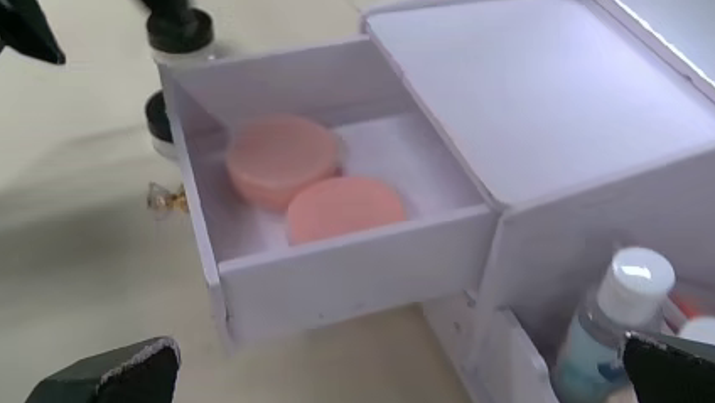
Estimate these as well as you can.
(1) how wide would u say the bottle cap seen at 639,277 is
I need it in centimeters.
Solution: Roughly 2.1cm.
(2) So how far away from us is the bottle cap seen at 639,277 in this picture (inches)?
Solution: It's 9.4in away.
